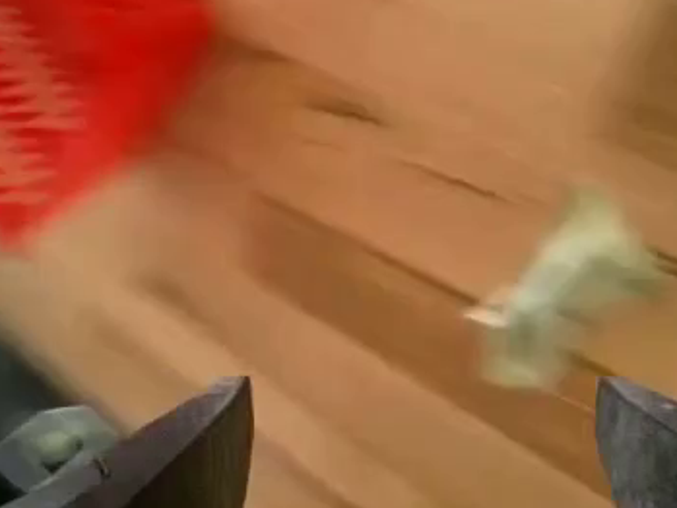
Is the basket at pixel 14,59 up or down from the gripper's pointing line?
It's up in the gripper's frame.
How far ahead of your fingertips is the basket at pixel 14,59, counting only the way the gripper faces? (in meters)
That'd be 0.157m.
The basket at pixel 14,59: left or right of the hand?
Left, as far as I can tell.
